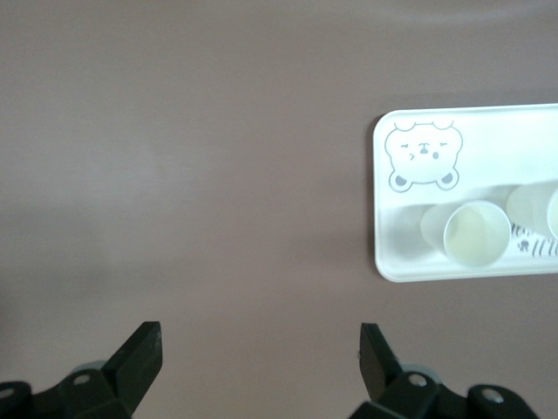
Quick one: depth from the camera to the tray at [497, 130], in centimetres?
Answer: The depth is 43.8 centimetres.
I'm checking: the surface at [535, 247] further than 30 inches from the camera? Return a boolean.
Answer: False
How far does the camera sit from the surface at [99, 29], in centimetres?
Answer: Estimated at 41.4 centimetres.
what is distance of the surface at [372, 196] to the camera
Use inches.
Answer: That's 17.6 inches.
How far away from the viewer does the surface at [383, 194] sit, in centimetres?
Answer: 44.3 centimetres.
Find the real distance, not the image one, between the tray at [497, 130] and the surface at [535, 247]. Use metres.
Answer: Straight line: 0.170 metres.
